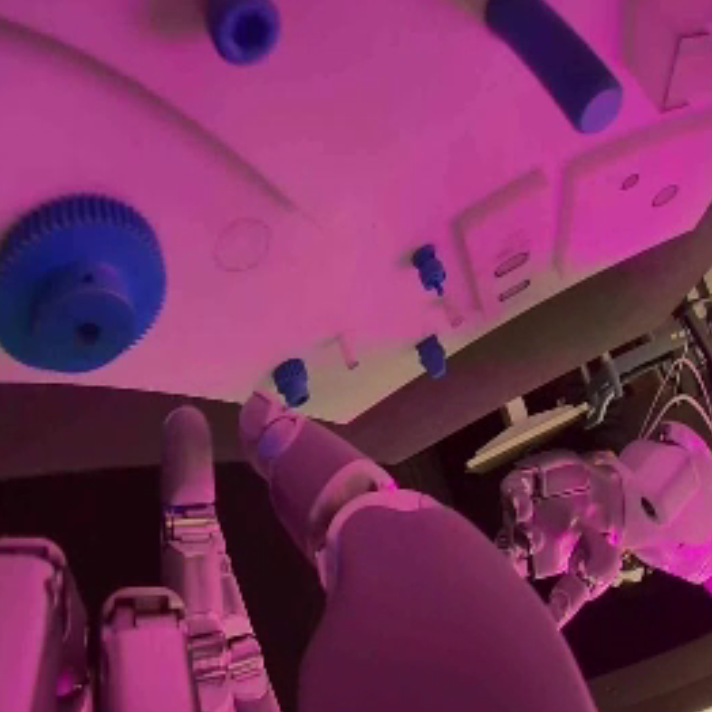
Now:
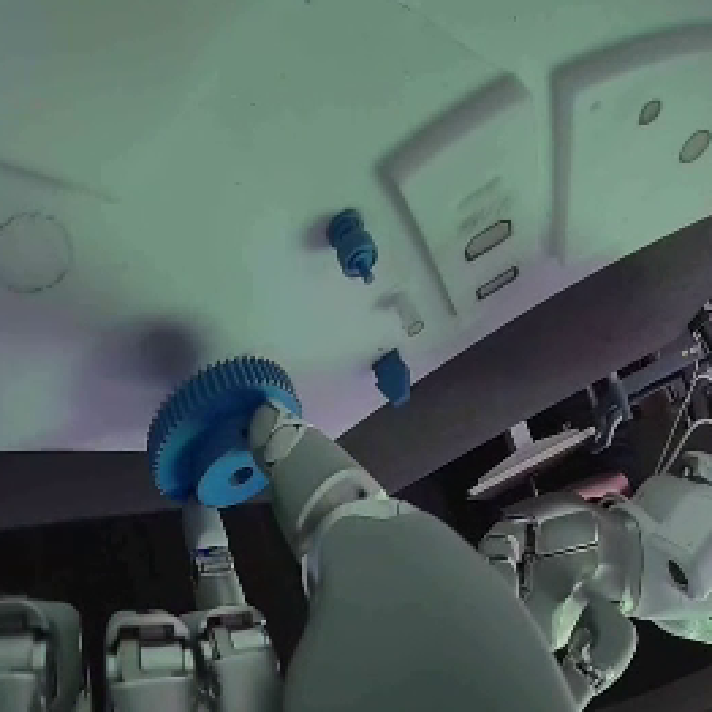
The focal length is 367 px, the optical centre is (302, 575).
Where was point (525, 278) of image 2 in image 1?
[534, 286]
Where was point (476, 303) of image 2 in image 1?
[498, 303]
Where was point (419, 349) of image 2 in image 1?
[455, 335]
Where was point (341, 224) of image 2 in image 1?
[422, 254]
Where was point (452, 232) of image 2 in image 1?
[489, 260]
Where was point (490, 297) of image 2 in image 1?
[508, 299]
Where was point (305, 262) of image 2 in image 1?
[395, 276]
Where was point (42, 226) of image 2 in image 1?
[261, 231]
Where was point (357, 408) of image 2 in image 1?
[398, 378]
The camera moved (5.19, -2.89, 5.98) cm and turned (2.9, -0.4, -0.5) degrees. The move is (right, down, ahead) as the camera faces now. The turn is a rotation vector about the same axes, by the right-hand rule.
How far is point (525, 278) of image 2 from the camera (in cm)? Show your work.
Same point in image 1: (534, 286)
Lens distortion: too large to triangulate
Depth by eye ≈ 15.4 cm
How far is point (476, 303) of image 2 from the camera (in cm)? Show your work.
Same point in image 1: (498, 303)
Lens distortion: too large to triangulate
Depth by eye ≈ 16.3 cm
